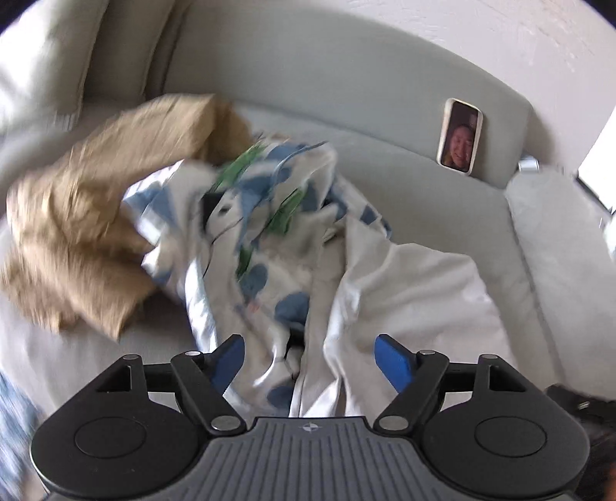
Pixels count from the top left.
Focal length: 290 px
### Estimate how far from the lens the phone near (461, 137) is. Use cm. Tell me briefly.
Estimated at 51.3 cm.

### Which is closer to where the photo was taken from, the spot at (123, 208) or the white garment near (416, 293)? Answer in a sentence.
It's the spot at (123, 208).

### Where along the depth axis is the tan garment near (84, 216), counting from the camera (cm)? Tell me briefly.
Looks like 15.4 cm.

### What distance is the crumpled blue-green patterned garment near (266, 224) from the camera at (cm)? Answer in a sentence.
It's 25.7 cm away.

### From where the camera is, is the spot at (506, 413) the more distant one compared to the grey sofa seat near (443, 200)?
No

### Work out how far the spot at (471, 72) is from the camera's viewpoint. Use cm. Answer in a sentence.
It's roughly 45.7 cm from the lens.

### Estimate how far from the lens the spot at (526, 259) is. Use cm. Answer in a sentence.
That's 42.0 cm.

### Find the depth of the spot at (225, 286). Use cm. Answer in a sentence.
I'd estimate 21.3 cm.

